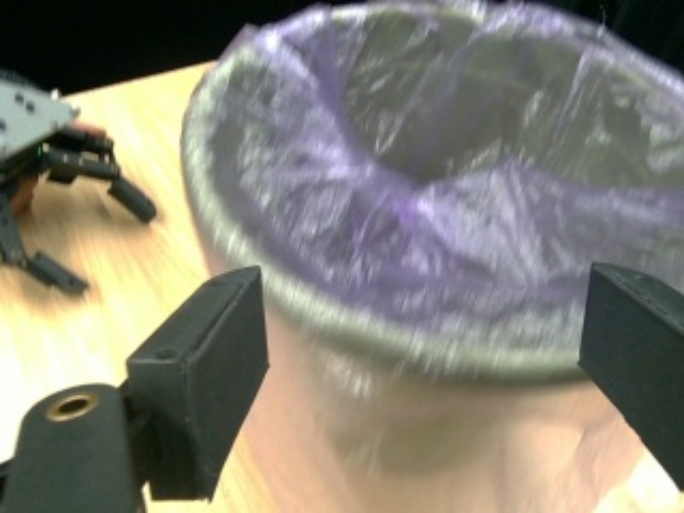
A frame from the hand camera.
Prompt: Point (133, 398) nearer to the lens than point (178, 99)? (yes/no)
Response: Yes

Prompt: Point (69, 148) is how far from the camera in millimeters?
Response: It's about 372 mm away.

Prompt: i need the depth for point (73, 191)
In millimeters, please.
Response: Somewhere near 431 mm.

Prompt: Where along the depth axis is point (584, 107), counting from the camera in millimeters?
Response: I'd estimate 259 mm.

